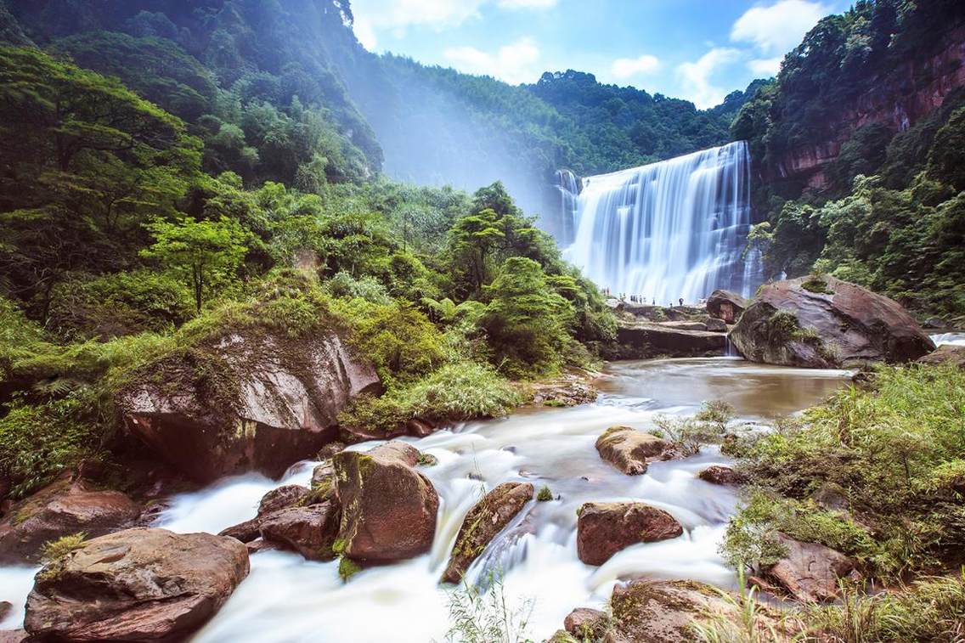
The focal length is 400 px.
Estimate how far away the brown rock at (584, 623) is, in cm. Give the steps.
Opposite edges: (563, 624), (610, 624)
Physical size ≈ 30.3 cm
Size in the image = 610 − 563 = 47 px
Depth = focal length × physical size / size in the image = 400 × 30.3 / 47 = 257.9 cm
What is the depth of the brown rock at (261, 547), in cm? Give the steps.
Opposite edges: (248, 552), (277, 546)
Physical size ≈ 31.0 cm
Size in the image = √((277 − 248)² + (552 − 546)²) = 30 px
Depth = focal length × physical size / size in the image = 400 × 31.0 / 30 = 413.3 cm
